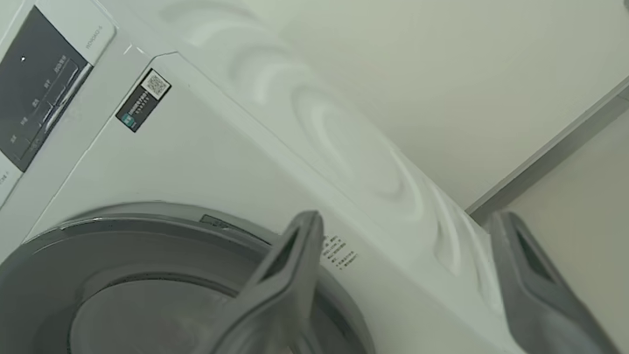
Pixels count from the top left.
Pixel (x=317, y=128) sits 61.7 cm from the camera.
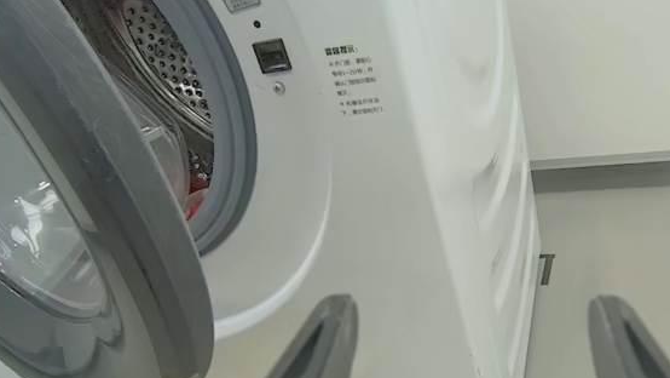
Pixel (x=94, y=126) sits 28.1 cm from the camera.
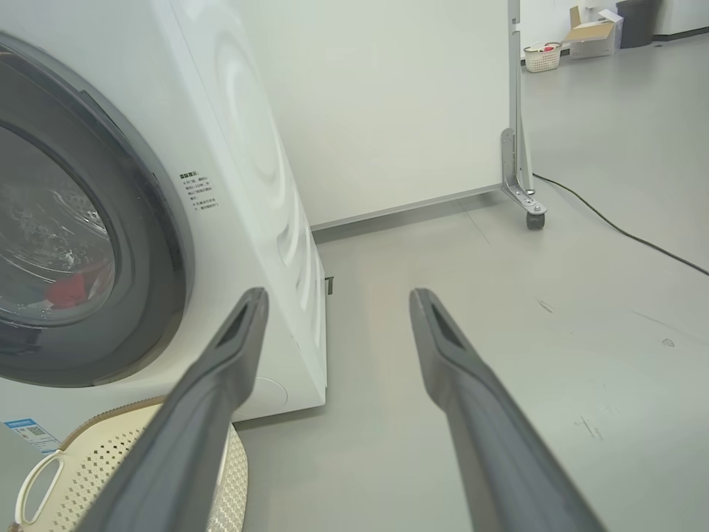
Pixel (x=543, y=277) sits 80.6 cm from the camera.
